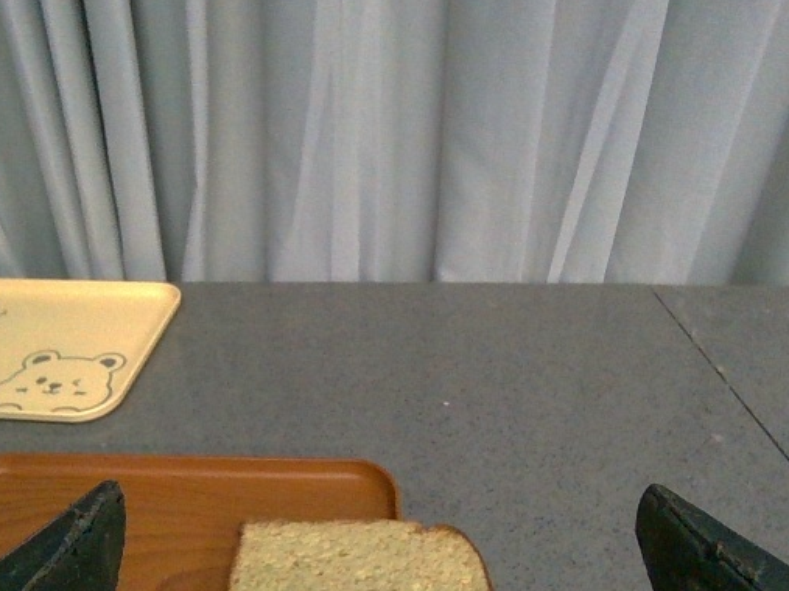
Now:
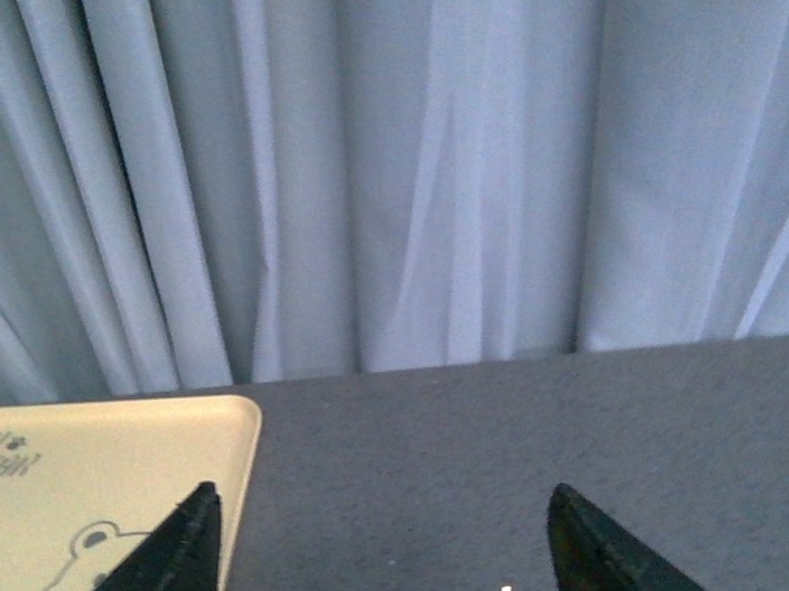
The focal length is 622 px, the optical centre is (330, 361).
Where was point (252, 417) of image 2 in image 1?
[173, 297]
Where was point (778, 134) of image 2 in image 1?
[559, 122]
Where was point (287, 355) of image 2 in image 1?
[209, 261]
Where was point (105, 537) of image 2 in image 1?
[49, 358]
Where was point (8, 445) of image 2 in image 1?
out of view
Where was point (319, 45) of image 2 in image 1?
[246, 20]
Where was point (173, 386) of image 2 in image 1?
[118, 277]
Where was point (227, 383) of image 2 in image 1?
[162, 280]
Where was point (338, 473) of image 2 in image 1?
[229, 336]
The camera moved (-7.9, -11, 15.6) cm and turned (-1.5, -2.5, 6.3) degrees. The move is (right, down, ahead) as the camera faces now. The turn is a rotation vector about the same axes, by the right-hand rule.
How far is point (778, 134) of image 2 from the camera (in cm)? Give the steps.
Same point in image 1: (559, 122)
Lens distortion: small
Without the rotation = (559, 122) rotated by (1.5, 2.5, -6.3) degrees = (564, 73)
Shift in x = 564 - 778 = -214 px
Pixels from centre = 564 - 330 = 234 px
Depth = (focal length * move right - pixels from centre * move ahead) / shift = (622 * (-7.9) - 234 * 15.6) / (-214) = (-4913.8 - 3650.4) / (-214) = -8564.2 / (-214) = 40.0 cm
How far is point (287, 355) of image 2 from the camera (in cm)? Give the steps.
Same point in image 1: (209, 261)
Lens distortion: small
Without the rotation = (209, 261) rotated by (1.5, 2.5, -6.3) degrees = (225, 257)
Shift in y = 257 - 355 = -98 px
Pixels from centre = 257 - 361 = -104 px
Depth = (focal length * move down - pixels from centre * move ahead) / shift = (622 * (-11) - (-104) * 15.6) / (-98) = (-6842 - (-1622.4)) / (-98) = -5219.6 / (-98) = 53.3 cm
